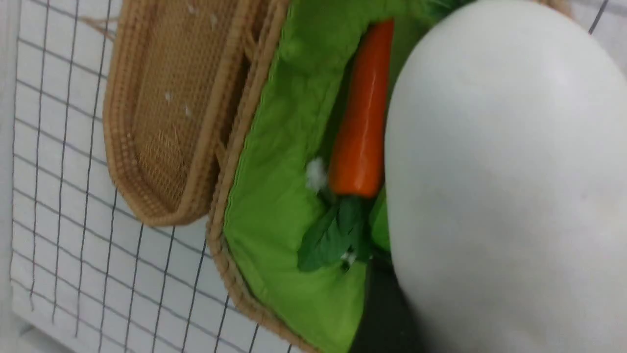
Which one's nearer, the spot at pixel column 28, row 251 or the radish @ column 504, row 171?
Should be the radish @ column 504, row 171.
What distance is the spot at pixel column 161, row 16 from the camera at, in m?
Close to 0.367m.
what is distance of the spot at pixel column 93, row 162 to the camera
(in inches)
It's roughly 19.5in from the lens.
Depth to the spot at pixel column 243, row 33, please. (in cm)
26.7cm, roughly.
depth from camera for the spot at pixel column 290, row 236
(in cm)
I'd say 32.8cm.
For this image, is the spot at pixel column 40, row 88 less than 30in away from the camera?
yes
